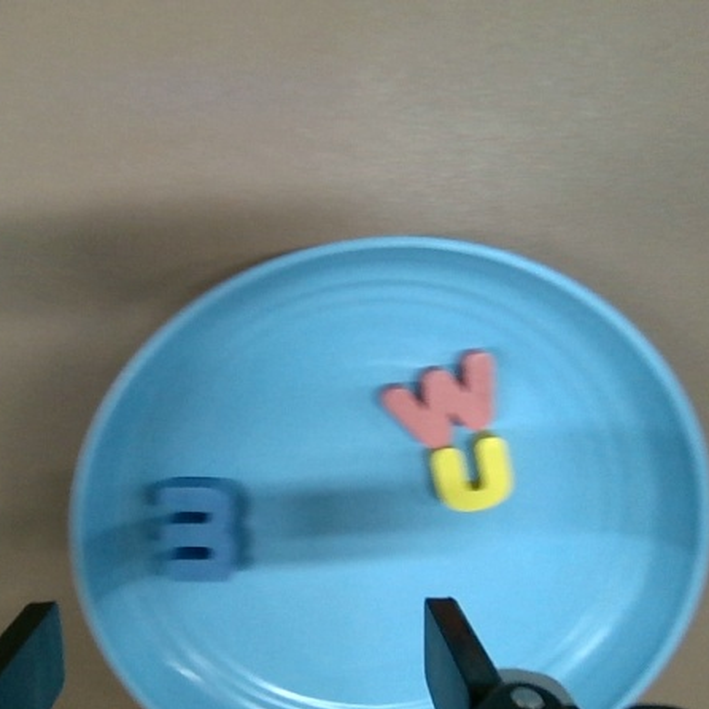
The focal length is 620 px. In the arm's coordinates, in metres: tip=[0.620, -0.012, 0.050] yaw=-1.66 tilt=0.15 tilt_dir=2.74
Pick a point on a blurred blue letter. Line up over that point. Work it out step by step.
Blurred blue letter: pixel (197, 530)
Spot straight below the gripper: (258, 521)
Gap right in the picture ~ -0.020 m
Gap up in the picture ~ -0.001 m
Picture right, in the arm's axes = (cos(yaw), sin(yaw)) = (cos(-1.66), sin(-1.66)) = (-0.089, -0.996)
Picture up, in the arm's axes = (-sin(yaw), cos(yaw)) = (0.996, -0.089)
Move = gap right * picture right + gap up * picture up = -0.020 * (-0.089, -0.996) + (-0.001) * (0.996, -0.089) = (0.001, 0.020) m
Goal = tip + move = (0.620, -0.012) + (0.001, 0.020) = (0.621, 0.008) m
Distance to move = sqrt(0.001**2 + 0.020**2) = 0.02002 m
Lined up to begin with (within 0.02 m)? 0.02002 >= 0.02, so no
